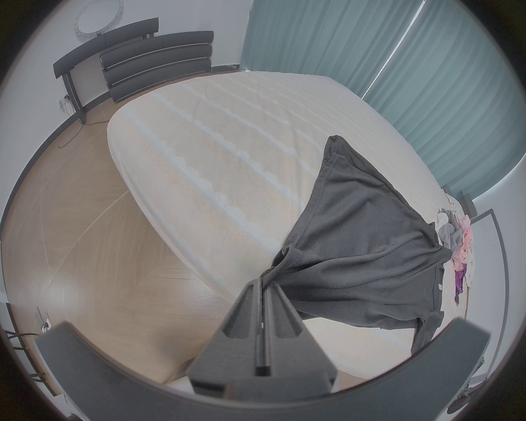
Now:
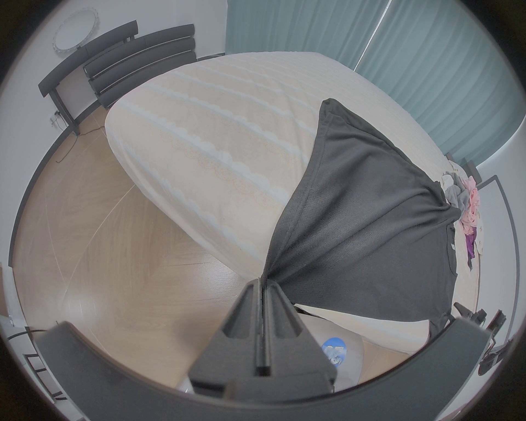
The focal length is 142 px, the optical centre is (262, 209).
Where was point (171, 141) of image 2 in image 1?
[169, 171]
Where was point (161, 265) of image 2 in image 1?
[148, 275]
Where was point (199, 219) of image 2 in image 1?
[190, 258]
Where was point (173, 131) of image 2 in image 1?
[172, 160]
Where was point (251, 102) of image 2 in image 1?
[256, 134]
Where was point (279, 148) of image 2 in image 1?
[278, 193]
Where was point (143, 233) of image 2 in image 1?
[134, 240]
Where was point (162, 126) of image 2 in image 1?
[161, 151]
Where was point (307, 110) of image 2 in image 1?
[312, 148]
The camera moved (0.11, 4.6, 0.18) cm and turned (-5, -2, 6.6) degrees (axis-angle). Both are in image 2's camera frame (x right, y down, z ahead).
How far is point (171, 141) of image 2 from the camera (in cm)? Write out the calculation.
In image 1: (169, 171)
Lens distortion: too large to triangulate
Depth ~ 17.3 cm
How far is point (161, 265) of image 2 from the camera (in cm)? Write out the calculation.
In image 1: (148, 275)
Lens distortion: too large to triangulate
Depth ~ 47.0 cm
